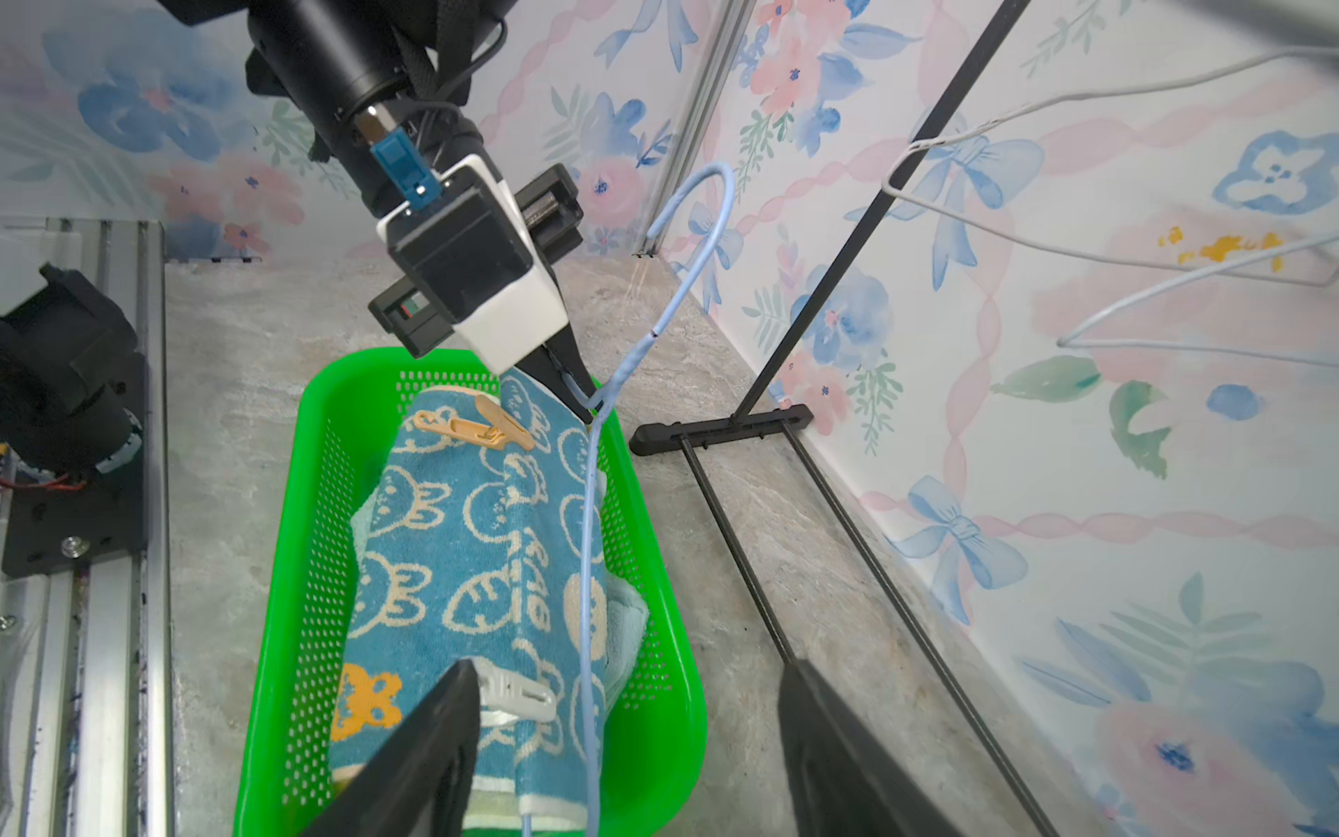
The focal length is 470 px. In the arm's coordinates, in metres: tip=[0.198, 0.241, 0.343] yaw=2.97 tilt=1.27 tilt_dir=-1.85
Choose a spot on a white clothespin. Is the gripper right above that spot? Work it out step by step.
White clothespin: pixel (519, 696)
Going straight down, the gripper lands: below the picture
Error right in the picture: about -0.005 m
Error up in the picture: about 0.045 m
Picture right, in the arm's axes = (cos(yaw), sin(yaw)) = (cos(2.97), sin(2.97)) = (-0.985, 0.171)
Picture up, in the arm's axes = (-sin(yaw), cos(yaw)) = (-0.171, -0.985)
Move = error right * picture right + error up * picture up = -0.005 * (-0.985, 0.171) + 0.045 * (-0.171, -0.985) = (-0.003, -0.045) m
Target = tip + move = (0.198, 0.241) + (-0.003, -0.045) = (0.195, 0.196) m
Distance to move = sqrt((-0.003)^2 + (-0.045)^2) = 0.045 m
Lined up (within 0.02 m)? 0.045 >= 0.02, so no
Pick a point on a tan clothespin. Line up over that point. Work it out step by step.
Tan clothespin: pixel (474, 429)
Going straight down, the gripper lands: below the picture
Error right in the picture: about -0.071 m
Error up in the picture: about 0.220 m
Picture right, in the arm's axes = (cos(yaw), sin(yaw)) = (cos(2.97), sin(2.97)) = (-0.985, 0.171)
Picture up, in the arm's axes = (-sin(yaw), cos(yaw)) = (-0.171, -0.985)
Move = error right * picture right + error up * picture up = -0.071 * (-0.985, 0.171) + 0.220 * (-0.171, -0.985) = (0.032, -0.229) m
Target = tip + move = (0.198, 0.241) + (0.032, -0.229) = (0.230, 0.012) m
Distance to move = sqrt(0.032^2 + (-0.229)^2) = 0.231 m
Lined up to begin with (within 0.02 m)? 0.231 >= 0.02, so no
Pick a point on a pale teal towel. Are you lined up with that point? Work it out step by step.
Pale teal towel: pixel (630, 616)
Going straight down, the gripper lands: below the picture
Error right in the picture: about 0.074 m
Error up in the picture: about 0.120 m
Picture right, in the arm's axes = (cos(yaw), sin(yaw)) = (cos(2.97), sin(2.97)) = (-0.985, 0.171)
Picture up, in the arm's axes = (-sin(yaw), cos(yaw)) = (-0.171, -0.985)
Move = error right * picture right + error up * picture up = 0.074 * (-0.985, 0.171) + 0.120 * (-0.171, -0.985) = (-0.093, -0.106) m
Target = tip + move = (0.198, 0.241) + (-0.093, -0.106) = (0.105, 0.135) m
Distance to move = sqrt((-0.093)^2 + (-0.106)^2) = 0.141 m
Lined up (within 0.02 m)? 0.141 >= 0.02, so no
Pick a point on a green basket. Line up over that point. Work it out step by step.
Green basket: pixel (305, 552)
Going straight down, the gripper lands: below the picture
Error right in the picture: about -0.151 m
Error up in the picture: about 0.127 m
Picture right, in the arm's axes = (cos(yaw), sin(yaw)) = (cos(2.97), sin(2.97)) = (-0.985, 0.171)
Picture up, in the arm's axes = (-sin(yaw), cos(yaw)) = (-0.171, -0.985)
Move = error right * picture right + error up * picture up = -0.151 * (-0.985, 0.171) + 0.127 * (-0.171, -0.985) = (0.127, -0.151) m
Target = tip + move = (0.198, 0.241) + (0.127, -0.151) = (0.325, 0.090) m
Distance to move = sqrt(0.127^2 + (-0.151)^2) = 0.197 m
Lined up to begin with (within 0.02 m)? 0.197 >= 0.02, so no
